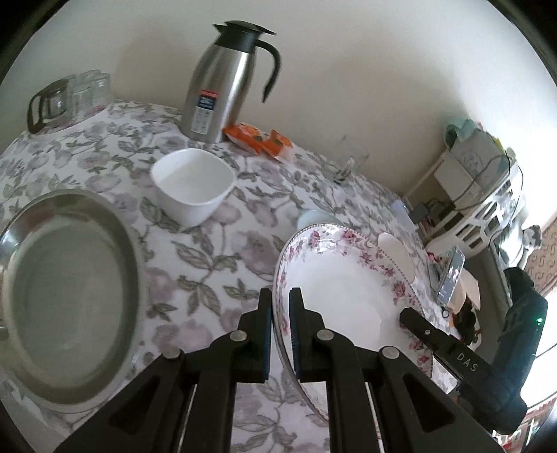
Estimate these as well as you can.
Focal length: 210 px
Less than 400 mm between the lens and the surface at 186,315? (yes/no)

Yes

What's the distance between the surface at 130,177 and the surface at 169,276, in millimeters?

Approximately 190 mm

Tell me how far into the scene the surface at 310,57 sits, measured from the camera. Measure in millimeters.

Approximately 397 mm

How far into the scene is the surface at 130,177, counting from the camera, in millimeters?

Approximately 280 mm

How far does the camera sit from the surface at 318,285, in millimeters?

Approximately 163 mm

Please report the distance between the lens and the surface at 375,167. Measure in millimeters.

Approximately 679 mm

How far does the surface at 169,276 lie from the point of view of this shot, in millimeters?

Approximately 233 mm

